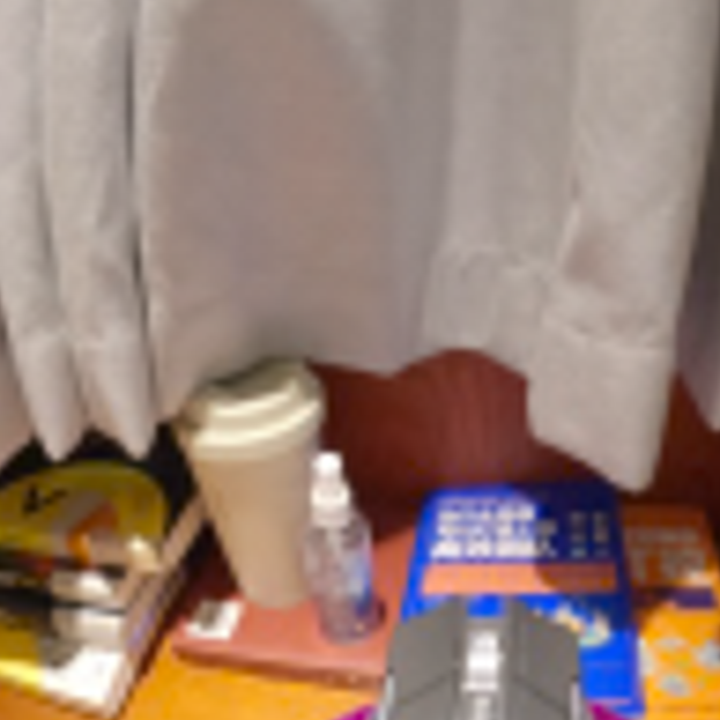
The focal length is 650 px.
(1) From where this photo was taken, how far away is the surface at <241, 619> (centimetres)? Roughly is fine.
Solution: around 42 cm
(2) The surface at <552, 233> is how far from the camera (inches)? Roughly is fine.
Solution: around 13 in
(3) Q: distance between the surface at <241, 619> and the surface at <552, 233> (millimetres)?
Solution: around 323 mm
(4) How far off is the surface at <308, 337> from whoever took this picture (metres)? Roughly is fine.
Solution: around 0.39 m
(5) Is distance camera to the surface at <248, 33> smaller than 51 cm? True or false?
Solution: true
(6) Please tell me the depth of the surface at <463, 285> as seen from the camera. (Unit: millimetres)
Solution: around 409 mm
